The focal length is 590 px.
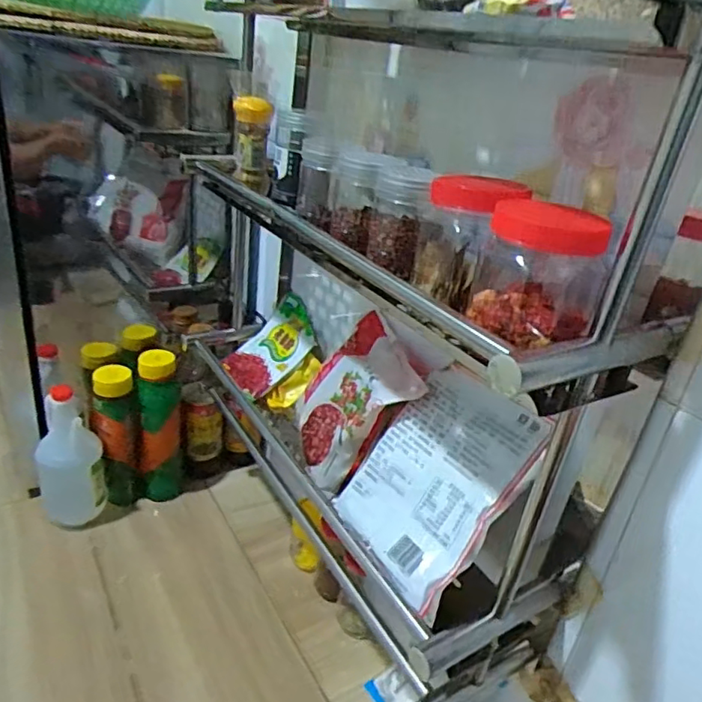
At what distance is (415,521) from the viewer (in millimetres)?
528

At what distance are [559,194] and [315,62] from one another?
1.307ft

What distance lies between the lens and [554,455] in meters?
0.397

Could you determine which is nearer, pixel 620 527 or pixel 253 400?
pixel 620 527

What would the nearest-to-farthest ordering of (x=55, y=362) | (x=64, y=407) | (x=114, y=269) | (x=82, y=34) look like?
1. (x=82, y=34)
2. (x=64, y=407)
3. (x=55, y=362)
4. (x=114, y=269)

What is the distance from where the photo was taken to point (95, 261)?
1158 mm

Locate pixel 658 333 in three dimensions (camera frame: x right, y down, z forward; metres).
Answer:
(0.210, -0.012, 0.397)

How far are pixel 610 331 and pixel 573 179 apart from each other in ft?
0.481

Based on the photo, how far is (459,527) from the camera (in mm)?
504

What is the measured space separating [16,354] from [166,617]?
0.459 meters

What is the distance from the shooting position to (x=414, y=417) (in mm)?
571

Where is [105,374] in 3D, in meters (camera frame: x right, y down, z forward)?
(-0.347, 0.033, 0.832)

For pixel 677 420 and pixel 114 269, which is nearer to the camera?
pixel 677 420

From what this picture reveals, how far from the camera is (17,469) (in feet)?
3.179

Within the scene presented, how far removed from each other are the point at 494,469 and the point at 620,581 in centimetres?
12.8

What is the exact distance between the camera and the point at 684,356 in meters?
0.389

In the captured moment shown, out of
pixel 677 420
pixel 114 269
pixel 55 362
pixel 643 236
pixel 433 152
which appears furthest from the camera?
pixel 114 269

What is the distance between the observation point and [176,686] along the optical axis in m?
0.685

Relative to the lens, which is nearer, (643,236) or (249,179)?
(643,236)

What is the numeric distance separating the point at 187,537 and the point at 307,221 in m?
0.568

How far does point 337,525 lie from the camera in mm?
600

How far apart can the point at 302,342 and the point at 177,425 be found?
0.905 feet

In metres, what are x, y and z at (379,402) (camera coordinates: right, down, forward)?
(0.028, 0.050, 0.573)
